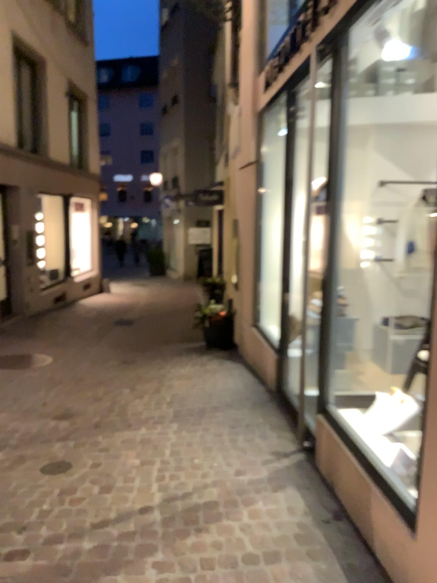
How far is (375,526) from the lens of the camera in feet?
6.86

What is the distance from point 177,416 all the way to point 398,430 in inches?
64.3

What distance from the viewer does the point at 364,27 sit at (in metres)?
2.50

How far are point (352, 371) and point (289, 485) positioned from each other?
2.35 m

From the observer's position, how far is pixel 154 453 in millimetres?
3086

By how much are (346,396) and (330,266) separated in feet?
5.71

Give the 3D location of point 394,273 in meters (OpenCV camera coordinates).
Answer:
(1.74, -0.12, 4.82)

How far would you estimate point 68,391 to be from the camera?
173 inches

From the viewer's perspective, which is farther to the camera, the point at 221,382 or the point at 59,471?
the point at 221,382

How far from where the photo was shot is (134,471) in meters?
2.86

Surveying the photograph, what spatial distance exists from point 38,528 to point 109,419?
1.39 meters

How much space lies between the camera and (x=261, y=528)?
2.29 meters

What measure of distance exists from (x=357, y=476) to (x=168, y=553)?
36.8 inches

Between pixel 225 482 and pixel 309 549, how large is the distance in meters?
0.69

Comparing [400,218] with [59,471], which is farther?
[400,218]

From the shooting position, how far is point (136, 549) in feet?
7.05

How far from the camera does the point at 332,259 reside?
111 inches

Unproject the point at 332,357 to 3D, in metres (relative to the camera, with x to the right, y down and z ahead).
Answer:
(0.71, 0.45, 3.03)

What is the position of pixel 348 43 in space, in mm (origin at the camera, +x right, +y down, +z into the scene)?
(687, -1271, 2568)

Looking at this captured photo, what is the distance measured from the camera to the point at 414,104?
4402 mm
